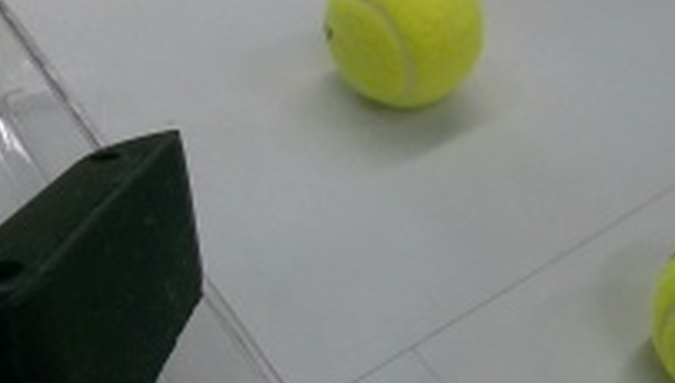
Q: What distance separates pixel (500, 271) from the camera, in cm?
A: I'd estimate 25.3 centimeters.
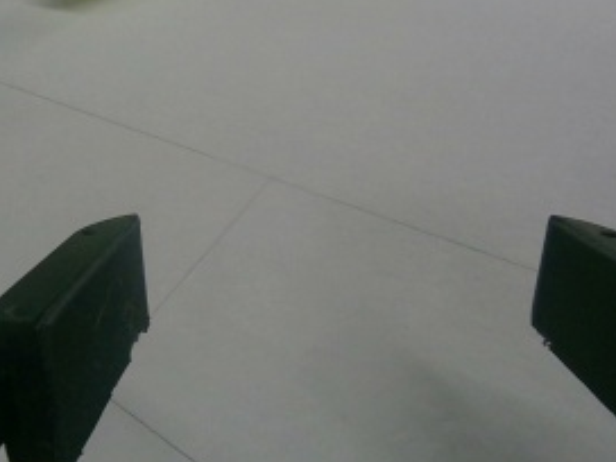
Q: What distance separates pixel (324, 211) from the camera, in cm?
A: I'd estimate 17.3 centimeters.
